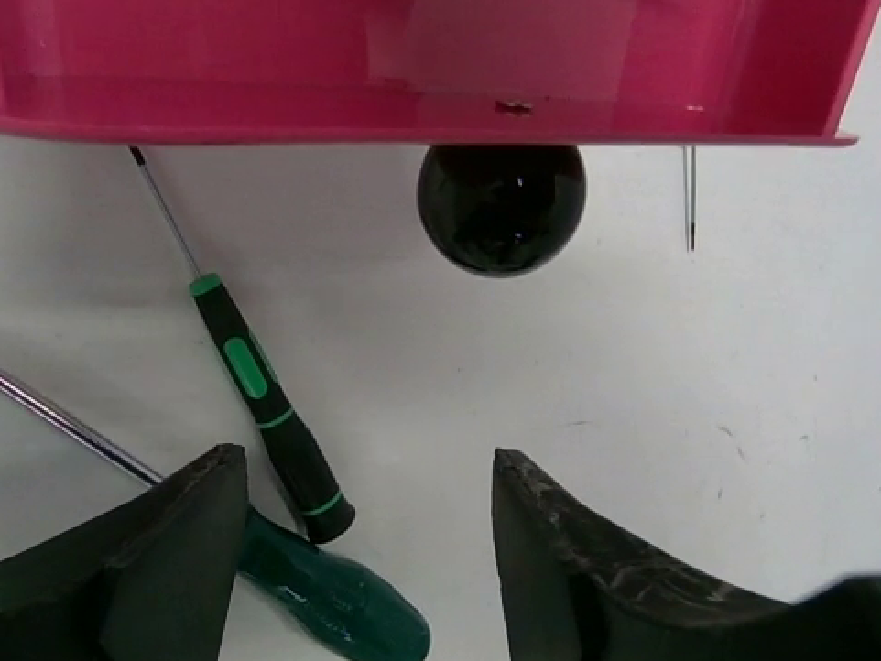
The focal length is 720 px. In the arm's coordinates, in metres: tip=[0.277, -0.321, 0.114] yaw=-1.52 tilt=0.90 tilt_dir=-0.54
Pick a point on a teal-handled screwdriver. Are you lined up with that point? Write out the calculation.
Teal-handled screwdriver: pixel (343, 597)
Going straight down, the gripper lands at: (201, 388)
Error right in the picture ≈ 0.039 m
Error up in the picture ≈ -0.074 m
Picture right, in the arm's axes = (cos(yaw), sin(yaw)) = (cos(-1.52), sin(-1.52)) = (0.051, -0.999)
Picture up, in the arm's axes = (-sin(yaw), cos(yaw)) = (0.999, 0.051)
Move = error right · picture right + error up · picture up = 0.039 · (0.051, -0.999) + (-0.074) · (0.999, 0.051) = (-0.072, -0.043) m
Goal = tip + move = (0.277, -0.321) + (-0.072, -0.043) = (0.205, -0.364) m
Length of the move = √((-0.072)² + (-0.043)²) = 0.084 m
Lined up (within 0.02 m)? 0.084 ≥ 0.02, so no
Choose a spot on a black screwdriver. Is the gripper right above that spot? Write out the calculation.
Black screwdriver: pixel (261, 401)
Going straight down, the gripper lands at: (201, 388)
Error right in the picture ≈ 0.016 m
Error up in the picture ≈ -0.005 m
Picture right, in the arm's axes = (cos(yaw), sin(yaw)) = (cos(-1.52), sin(-1.52)) = (0.051, -0.999)
Picture up, in the arm's axes = (-sin(yaw), cos(yaw)) = (0.999, 0.051)
Move = error right · picture right + error up · picture up = 0.016 · (0.051, -0.999) + (-0.005) · (0.999, 0.051) = (-0.004, -0.016) m
Goal = tip + move = (0.277, -0.321) + (-0.004, -0.016) = (0.273, -0.337) m
Length of the move = √((-0.004)² + (-0.016)²) = 0.016 m
Lined up (within 0.02 m)? 0.016 < 0.02, so yes
